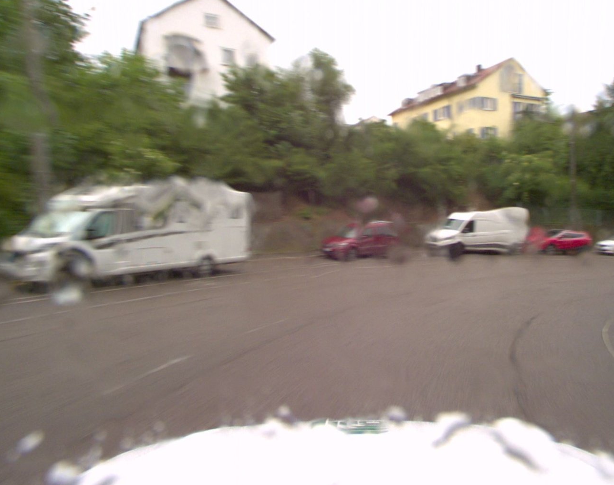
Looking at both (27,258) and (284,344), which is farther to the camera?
(27,258)

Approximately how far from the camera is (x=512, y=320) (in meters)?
9.26

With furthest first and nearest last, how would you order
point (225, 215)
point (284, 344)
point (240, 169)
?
point (240, 169), point (225, 215), point (284, 344)

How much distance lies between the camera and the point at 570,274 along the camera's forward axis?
1894cm

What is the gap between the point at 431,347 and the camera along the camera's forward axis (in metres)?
6.79

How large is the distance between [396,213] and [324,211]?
19.5 ft

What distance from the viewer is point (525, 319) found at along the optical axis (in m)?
9.45

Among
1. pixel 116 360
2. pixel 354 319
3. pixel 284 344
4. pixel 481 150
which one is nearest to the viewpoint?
pixel 116 360

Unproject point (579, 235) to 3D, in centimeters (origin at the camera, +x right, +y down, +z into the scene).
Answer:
(1772, -43, 2863)

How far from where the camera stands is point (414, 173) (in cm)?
3148

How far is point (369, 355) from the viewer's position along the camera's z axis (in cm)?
622

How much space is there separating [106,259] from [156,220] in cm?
181

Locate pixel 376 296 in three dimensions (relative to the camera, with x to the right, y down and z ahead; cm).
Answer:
(179, 136, 1161)

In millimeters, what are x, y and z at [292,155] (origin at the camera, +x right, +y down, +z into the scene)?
(-700, -4828, 26185)

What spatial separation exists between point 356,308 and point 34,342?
228 inches

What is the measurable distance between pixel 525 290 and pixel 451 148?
2108 centimetres

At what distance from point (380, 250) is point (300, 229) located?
485 centimetres

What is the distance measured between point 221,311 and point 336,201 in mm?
20113

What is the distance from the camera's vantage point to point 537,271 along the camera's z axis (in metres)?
19.5

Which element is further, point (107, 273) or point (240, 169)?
point (240, 169)

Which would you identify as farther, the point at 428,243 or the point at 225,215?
the point at 428,243

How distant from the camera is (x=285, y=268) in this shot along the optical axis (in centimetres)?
1793

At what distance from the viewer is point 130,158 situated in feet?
62.8
